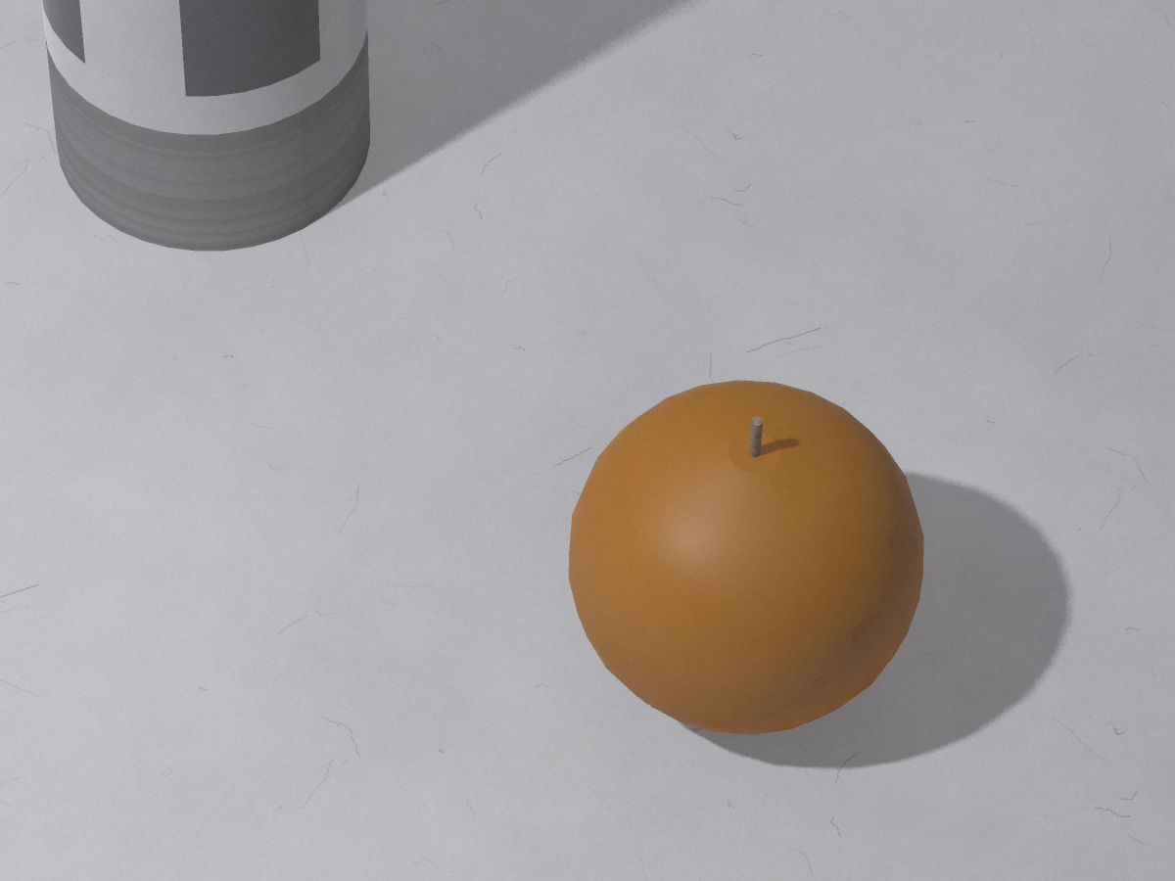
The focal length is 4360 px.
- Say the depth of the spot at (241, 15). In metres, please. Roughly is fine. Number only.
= 0.98
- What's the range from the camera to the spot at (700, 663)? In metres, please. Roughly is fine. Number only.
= 0.91
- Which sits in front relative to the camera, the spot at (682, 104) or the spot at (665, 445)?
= spot at (665, 445)
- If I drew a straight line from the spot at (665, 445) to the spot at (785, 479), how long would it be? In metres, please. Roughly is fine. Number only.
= 0.03
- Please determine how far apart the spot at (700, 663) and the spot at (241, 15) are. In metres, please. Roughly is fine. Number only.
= 0.19
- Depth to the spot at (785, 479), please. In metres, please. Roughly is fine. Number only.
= 0.90
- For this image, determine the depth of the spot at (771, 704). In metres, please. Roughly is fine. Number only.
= 0.91
